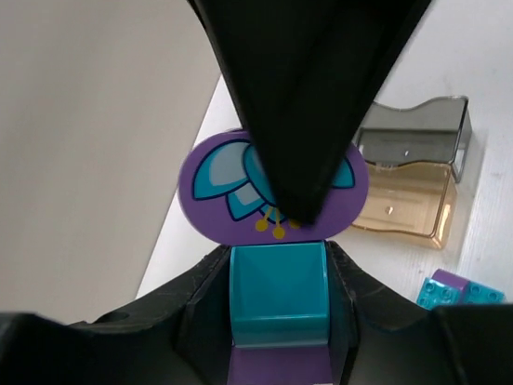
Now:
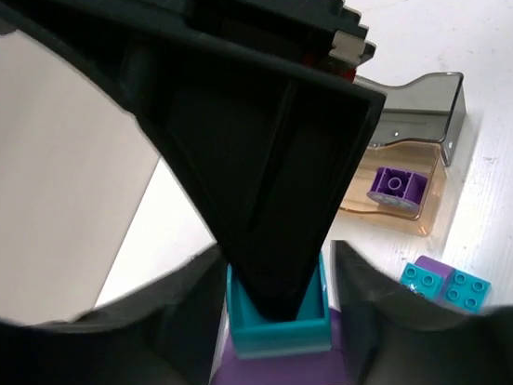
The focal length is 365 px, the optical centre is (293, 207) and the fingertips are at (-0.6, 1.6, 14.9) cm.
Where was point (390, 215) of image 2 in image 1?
[405, 232]
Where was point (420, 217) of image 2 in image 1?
[434, 232]
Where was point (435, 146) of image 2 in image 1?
[445, 167]
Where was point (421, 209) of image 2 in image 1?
[434, 225]
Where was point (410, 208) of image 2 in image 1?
[423, 224]
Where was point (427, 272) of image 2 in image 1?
[445, 285]
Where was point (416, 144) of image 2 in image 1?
[427, 165]
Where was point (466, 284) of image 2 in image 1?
[482, 295]
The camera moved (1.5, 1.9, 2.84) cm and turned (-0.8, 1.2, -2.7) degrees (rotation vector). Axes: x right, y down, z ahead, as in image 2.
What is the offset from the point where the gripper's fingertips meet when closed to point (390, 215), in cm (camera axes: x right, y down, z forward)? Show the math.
Same point in image 1: (405, 232)
Lens distortion: small
Without the rotation = (405, 232) rotated by (0.8, -1.2, 2.7) degrees = (395, 232)
Shift in y = 232 − 215 = 17 px
Pixels from centre = 232 − 207 = 25 px
Depth = (focal length × move down − pixels from centre × move ahead) / shift = (365 × 1.9 − 25 × 2.84) / 17 = (693.5 − 71) / 17 = 622.5 / 17 = 36.6 cm
Right of the camera = (x − centre x) × depth / focal length = (390 − 293) × 36.6 / 365 = 9.7 cm
Down from the camera = (y − centre y) × depth / focal length = (215 − 207) × 36.6 / 365 = 0.8 cm
Offset = (right, down, depth) − fingertips = (9.7, 0.8, 36.6) − (-0.6, 1.6, 14.9) = (10.3, -0.8, 21.7) cm
Between the fingers? no
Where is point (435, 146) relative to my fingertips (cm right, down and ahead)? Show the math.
Same point in image 1: (445, 167)
Lens distortion: small
Without the rotation = (445, 167) rotated by (0.8, -1.2, 2.7) degrees = (438, 169)
Shift in y = 169 − 146 = 23 px
Pixels from centre = 169 − 207 = -38 px
Depth = (focal length × move down − pixels from centre × move ahead) / shift = (365 × 1.9 − (-38) × 2.84) / 23 = (693.5 − (-107.92)) / 23 = 801.42 / 23 = 34.8 cm
Right of the camera = (x − centre x) × depth / focal length = (435 − 293) × 34.8 / 365 = 13.5 cm
Down from the camera = (y − centre y) × depth / focal length = (146 − 207) × 34.8 / 365 = -5.8 cm
Offset = (right, down, depth) − fingertips = (13.5, -5.8, 34.8) − (-0.6, 1.6, 14.9) = (14.1, -7.4, 19.9) cm
Between the fingers? no
